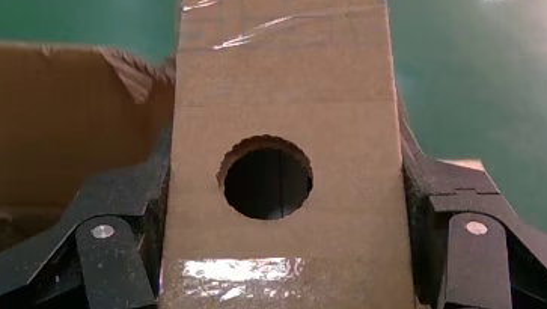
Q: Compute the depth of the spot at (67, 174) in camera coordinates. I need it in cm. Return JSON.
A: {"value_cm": 47.6}
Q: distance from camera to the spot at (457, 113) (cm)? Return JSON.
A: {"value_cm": 71.6}
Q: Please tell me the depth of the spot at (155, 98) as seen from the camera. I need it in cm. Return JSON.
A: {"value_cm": 43.8}
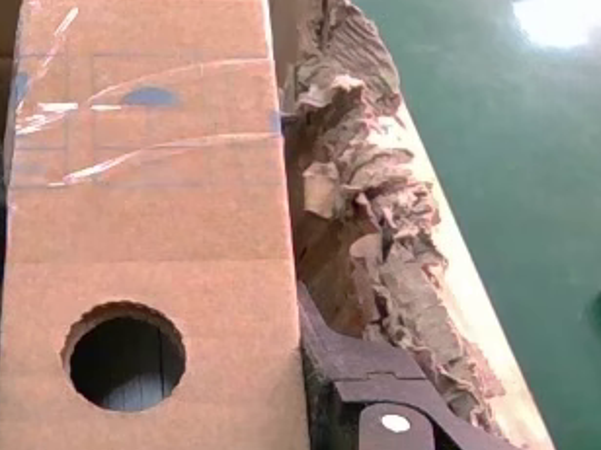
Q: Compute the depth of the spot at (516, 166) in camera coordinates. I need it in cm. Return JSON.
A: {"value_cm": 161.7}
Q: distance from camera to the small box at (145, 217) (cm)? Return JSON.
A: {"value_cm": 14.2}
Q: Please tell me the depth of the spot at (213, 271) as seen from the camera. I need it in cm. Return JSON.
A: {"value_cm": 14.0}
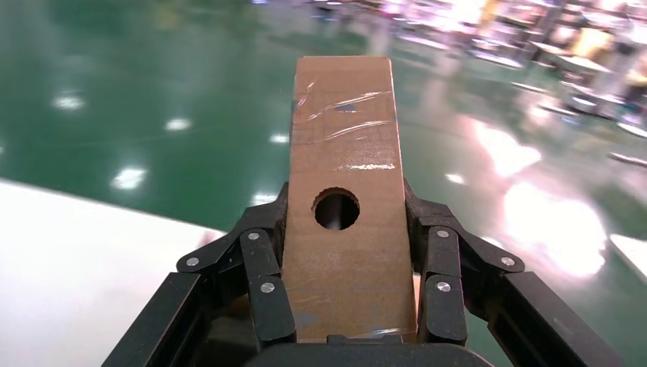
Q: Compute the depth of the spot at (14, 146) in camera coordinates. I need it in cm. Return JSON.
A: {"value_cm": 76.1}
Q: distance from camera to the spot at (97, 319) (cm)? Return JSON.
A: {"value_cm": 53.1}
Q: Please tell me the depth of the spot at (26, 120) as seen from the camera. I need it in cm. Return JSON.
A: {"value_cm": 83.0}
